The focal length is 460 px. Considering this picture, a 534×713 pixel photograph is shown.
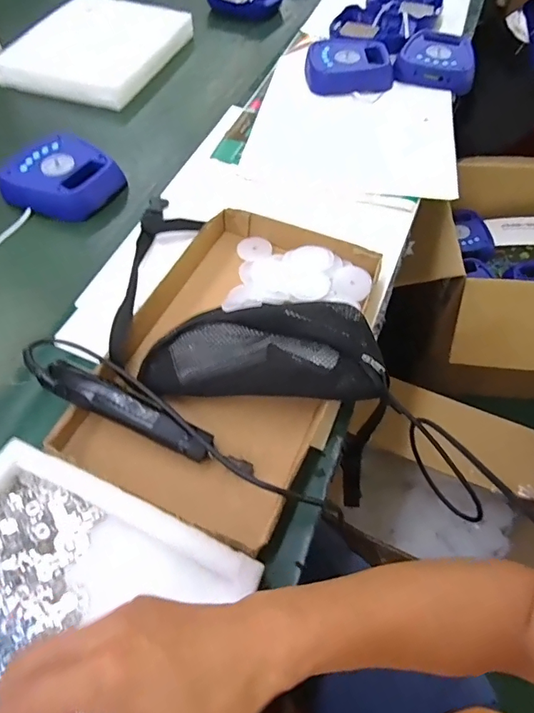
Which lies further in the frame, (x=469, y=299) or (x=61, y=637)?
(x=469, y=299)

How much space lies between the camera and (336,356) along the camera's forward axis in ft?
1.641

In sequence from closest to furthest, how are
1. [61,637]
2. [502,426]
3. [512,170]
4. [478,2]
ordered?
1. [61,637]
2. [502,426]
3. [478,2]
4. [512,170]

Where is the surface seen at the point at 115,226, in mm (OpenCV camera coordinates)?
(-265, -226, 795)

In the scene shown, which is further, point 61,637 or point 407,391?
point 407,391

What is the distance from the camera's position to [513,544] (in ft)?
3.121

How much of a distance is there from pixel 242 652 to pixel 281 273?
0.457m

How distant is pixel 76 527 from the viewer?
0.441 meters

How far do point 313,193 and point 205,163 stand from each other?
0.193m

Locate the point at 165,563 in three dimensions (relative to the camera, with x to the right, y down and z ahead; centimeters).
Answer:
(-9.5, 19.3, 42.5)

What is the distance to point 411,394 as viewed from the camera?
101.9 cm

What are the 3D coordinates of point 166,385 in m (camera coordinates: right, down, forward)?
(-0.117, 0.034, 0.532)

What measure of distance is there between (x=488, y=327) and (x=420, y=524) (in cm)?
46.1

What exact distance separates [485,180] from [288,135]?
732 millimetres

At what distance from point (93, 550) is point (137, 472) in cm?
8.6

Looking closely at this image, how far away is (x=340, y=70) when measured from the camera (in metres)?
0.876

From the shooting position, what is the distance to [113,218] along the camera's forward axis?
793 millimetres

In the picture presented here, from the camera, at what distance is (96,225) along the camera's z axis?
0.785 meters

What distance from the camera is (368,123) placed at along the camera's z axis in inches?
33.85

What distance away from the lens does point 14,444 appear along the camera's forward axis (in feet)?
1.524

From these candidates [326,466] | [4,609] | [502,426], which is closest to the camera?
[4,609]

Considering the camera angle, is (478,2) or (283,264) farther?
(478,2)

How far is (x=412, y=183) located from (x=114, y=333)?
53.8 centimetres
